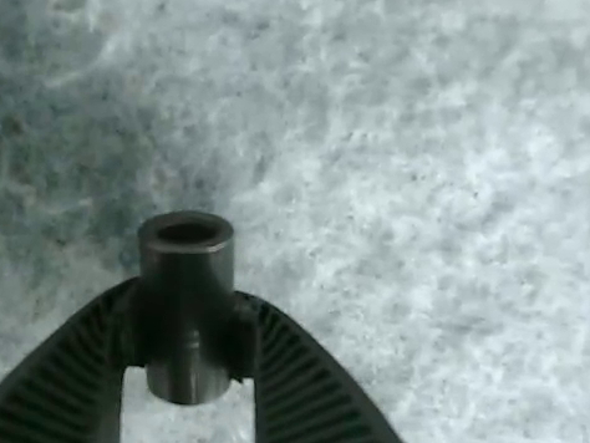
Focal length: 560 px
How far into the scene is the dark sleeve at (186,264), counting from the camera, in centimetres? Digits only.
10
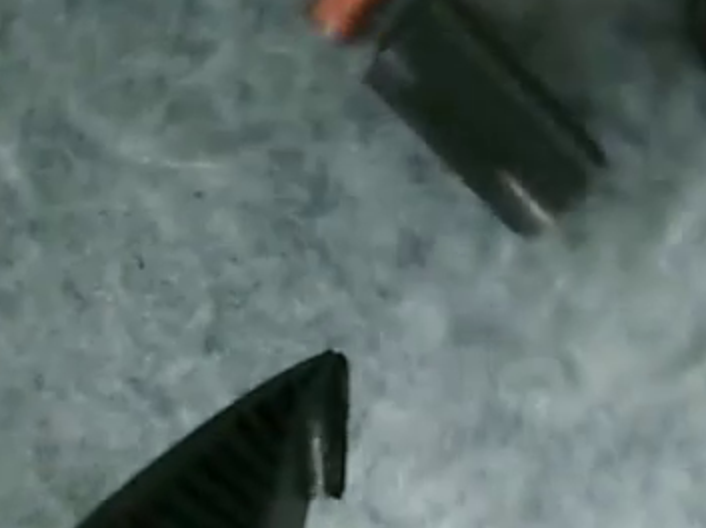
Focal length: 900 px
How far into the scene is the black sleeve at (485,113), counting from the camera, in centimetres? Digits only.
13
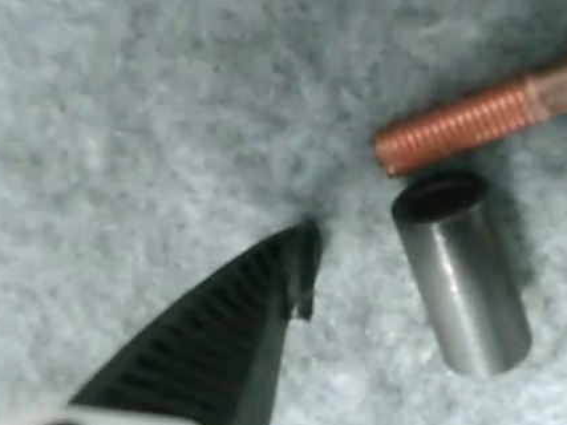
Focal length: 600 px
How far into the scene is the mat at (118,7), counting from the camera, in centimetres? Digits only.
11
